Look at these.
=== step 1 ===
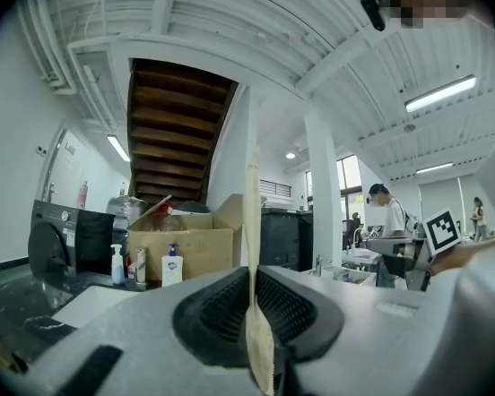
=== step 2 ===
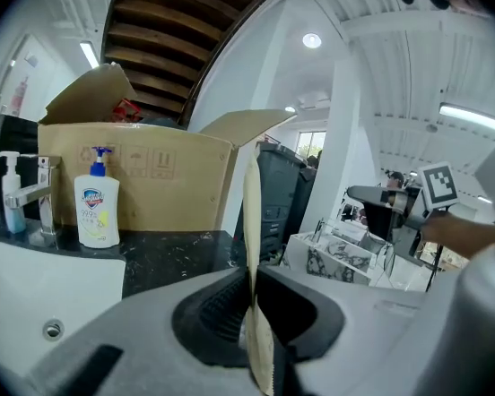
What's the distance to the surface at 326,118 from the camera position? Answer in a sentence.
The camera sees the surface at 326,118 at a depth of 4.58 m.
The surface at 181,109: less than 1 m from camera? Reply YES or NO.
NO
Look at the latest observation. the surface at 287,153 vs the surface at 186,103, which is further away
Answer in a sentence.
In terms of distance to the camera, between the surface at 287,153 and the surface at 186,103 the larger belongs to the surface at 186,103.
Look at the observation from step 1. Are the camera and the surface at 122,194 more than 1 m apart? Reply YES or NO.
YES
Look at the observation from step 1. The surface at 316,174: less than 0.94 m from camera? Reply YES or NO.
NO
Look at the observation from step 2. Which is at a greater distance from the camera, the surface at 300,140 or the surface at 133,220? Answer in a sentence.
Between the surface at 300,140 and the surface at 133,220, the one lying at greater depth is the surface at 300,140.
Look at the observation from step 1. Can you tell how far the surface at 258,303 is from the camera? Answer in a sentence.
The surface at 258,303 has a depth from the camera of 0.09 m.
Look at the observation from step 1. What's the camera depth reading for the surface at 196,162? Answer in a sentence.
The photo places the surface at 196,162 at a depth of 2.02 m.
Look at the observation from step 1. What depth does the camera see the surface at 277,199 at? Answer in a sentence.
In camera coordinates, the surface at 277,199 has a depth of 5.85 m.
